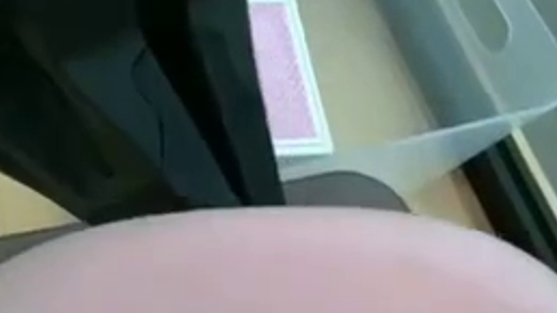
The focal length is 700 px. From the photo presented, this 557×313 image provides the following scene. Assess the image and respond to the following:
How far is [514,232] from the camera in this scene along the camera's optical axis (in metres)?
0.345

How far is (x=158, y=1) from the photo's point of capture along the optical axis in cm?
11.7

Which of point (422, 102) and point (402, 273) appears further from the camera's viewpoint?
point (422, 102)

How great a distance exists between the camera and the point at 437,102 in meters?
0.368

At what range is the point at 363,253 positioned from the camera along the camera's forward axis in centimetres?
7.0

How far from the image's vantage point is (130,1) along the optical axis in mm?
103

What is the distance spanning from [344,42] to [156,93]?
0.934 ft

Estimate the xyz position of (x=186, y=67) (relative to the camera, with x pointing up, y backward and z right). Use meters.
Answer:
(0.015, -0.118, -0.016)

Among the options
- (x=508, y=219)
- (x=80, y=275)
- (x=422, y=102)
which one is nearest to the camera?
(x=80, y=275)

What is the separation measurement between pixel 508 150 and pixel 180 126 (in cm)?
27.7

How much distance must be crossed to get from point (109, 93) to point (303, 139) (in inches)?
8.69

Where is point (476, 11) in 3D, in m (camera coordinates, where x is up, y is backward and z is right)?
(0.065, -0.338, 0.088)

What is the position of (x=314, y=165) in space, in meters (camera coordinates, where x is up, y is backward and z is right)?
(-0.003, -0.248, 0.012)

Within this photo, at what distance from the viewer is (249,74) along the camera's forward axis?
12.3cm

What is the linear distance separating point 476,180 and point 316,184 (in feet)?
0.451

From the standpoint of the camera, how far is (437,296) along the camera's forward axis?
0.069 m

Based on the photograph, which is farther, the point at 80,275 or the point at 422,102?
the point at 422,102

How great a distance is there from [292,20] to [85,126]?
25.2 centimetres

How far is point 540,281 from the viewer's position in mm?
73

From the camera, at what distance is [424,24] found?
37.0cm

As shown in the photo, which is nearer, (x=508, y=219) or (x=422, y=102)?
(x=508, y=219)

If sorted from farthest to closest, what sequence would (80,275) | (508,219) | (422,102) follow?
(422,102) → (508,219) → (80,275)
